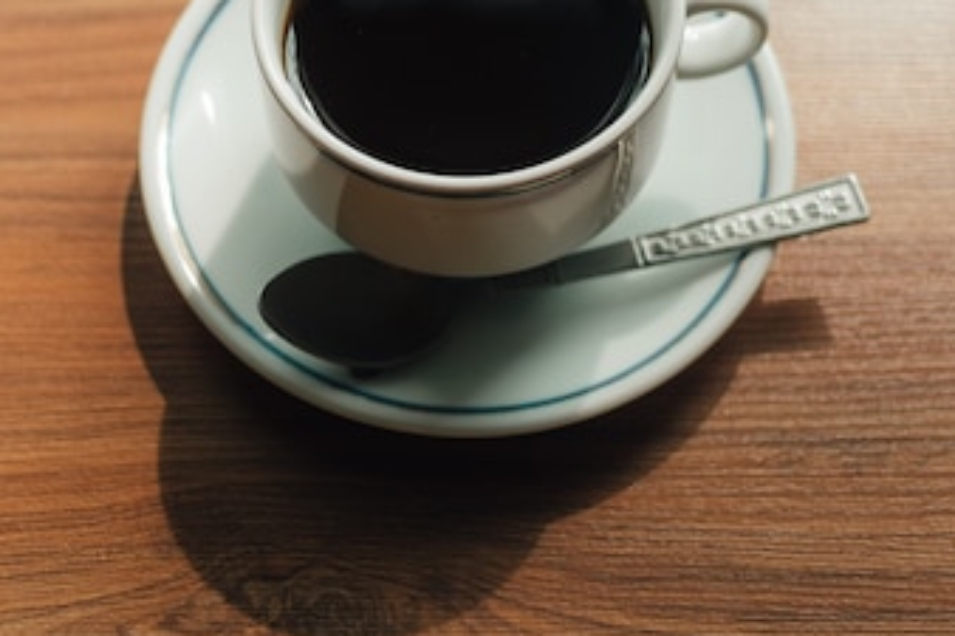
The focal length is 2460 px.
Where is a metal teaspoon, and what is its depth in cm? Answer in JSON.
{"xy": [422, 306], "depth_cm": 51.7}
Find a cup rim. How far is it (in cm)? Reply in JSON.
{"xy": [490, 179], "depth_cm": 47.5}
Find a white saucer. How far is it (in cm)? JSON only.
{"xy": [515, 332], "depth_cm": 52.0}
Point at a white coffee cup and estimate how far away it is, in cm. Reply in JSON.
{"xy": [529, 193], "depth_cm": 48.0}
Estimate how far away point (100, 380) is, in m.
0.534
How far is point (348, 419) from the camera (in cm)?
52.0
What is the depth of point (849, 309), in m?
0.543
